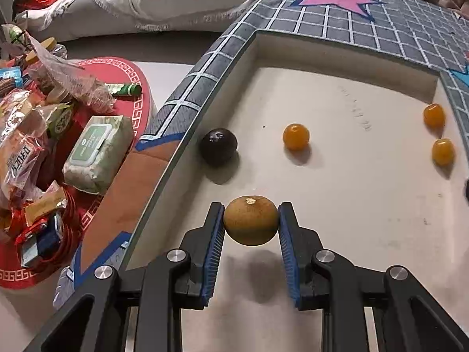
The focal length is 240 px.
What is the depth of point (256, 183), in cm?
16.5
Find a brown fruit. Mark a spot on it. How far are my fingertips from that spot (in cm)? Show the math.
Where the fingertips would meet: at (251, 210), depth ≈ 13.1 cm
Brown fruit: at (250, 220), depth ≈ 10.4 cm
Ahead = object depth - fingertip depth = 10.4 - 13.1 = -2.7 cm
Right of the fingertips ≈ 0.0 cm
Down from the fingertips ≈ -0.3 cm
Straight-line distance = √(ahead² + right² + down²) = √((-2.7)² + 0.0² + (-0.3)²) = 2.7 cm
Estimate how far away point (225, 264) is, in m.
0.132
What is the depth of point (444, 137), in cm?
17.7
